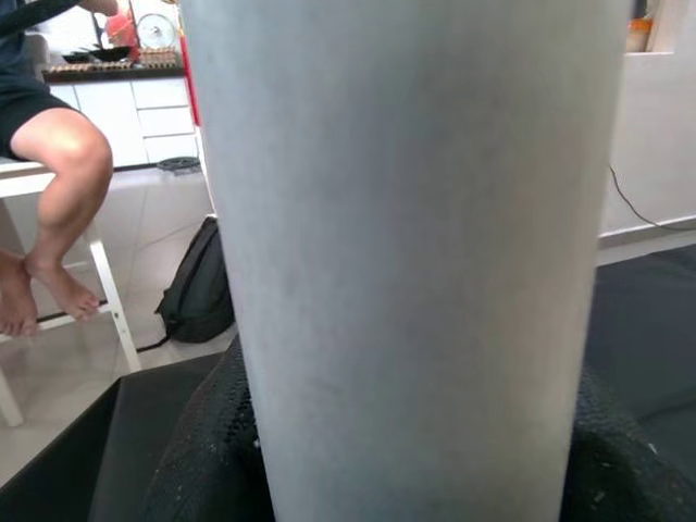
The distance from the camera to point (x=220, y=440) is 6 centimetres.
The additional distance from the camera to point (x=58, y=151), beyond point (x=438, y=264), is 90 centimetres.
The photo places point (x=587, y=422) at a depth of 6 centimetres.
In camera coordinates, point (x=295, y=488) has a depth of 6 centimetres.
